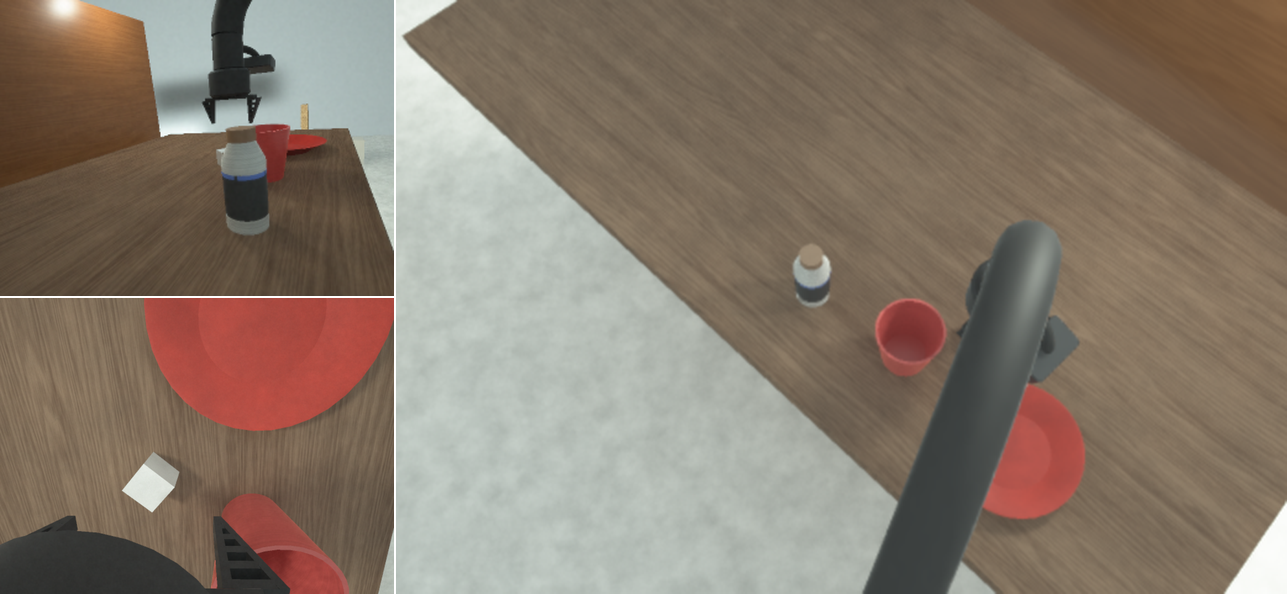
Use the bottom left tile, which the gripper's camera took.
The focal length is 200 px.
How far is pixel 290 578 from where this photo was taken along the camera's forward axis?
0.555ft

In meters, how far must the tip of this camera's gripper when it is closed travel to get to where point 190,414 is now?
0.100

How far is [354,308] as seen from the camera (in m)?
0.144

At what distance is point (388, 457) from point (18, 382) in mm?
337

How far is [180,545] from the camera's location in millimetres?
221

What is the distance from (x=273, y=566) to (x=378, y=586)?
14.2 centimetres

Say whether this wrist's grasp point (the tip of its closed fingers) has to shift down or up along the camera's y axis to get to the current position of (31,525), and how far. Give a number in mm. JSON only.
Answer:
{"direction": "down", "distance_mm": 44}

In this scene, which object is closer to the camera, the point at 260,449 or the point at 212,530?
the point at 260,449

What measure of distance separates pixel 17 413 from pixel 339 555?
0.349m

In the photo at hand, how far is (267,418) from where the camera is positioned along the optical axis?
161mm

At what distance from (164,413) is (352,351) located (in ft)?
0.497

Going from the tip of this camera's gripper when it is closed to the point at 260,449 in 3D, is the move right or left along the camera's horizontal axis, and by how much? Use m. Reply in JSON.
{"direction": "right", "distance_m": 0.088}

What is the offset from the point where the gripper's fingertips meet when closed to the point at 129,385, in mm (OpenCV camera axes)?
(-29, -95, 62)

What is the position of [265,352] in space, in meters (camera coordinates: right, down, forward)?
(0.054, -0.074, 0.161)

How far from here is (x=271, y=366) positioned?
163mm

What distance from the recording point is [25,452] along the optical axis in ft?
0.651

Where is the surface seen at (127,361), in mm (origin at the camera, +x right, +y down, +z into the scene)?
(-58, -71, 171)

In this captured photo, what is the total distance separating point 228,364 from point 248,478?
10.4 centimetres

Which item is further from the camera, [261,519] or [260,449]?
[260,449]

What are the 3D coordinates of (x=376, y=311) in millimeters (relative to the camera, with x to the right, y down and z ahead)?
(122, -91, 139)

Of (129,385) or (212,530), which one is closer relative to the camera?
(129,385)

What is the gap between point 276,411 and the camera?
16.2 centimetres

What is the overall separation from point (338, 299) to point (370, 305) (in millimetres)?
20

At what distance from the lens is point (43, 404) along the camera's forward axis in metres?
0.184

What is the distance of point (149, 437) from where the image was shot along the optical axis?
0.189 metres
